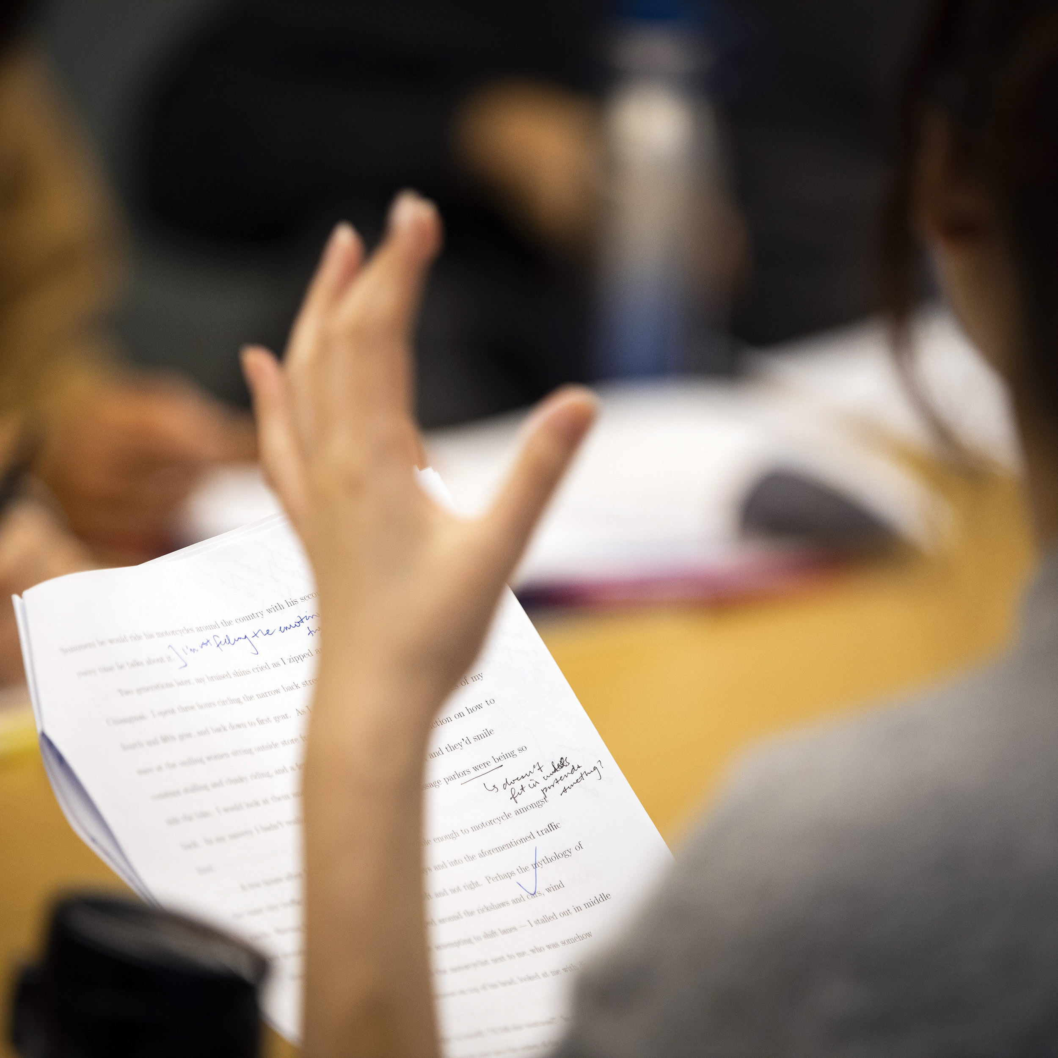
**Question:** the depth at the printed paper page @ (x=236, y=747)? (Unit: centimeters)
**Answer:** 56.5 centimeters

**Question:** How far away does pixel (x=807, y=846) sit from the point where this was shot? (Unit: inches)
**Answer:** 18.2 inches

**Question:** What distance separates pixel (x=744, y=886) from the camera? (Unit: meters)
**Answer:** 0.461 meters

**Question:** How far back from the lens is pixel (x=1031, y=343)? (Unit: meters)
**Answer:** 0.571 meters

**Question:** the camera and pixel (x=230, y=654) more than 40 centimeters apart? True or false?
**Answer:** true

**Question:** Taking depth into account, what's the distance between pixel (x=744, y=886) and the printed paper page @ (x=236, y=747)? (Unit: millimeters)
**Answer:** 187 millimeters

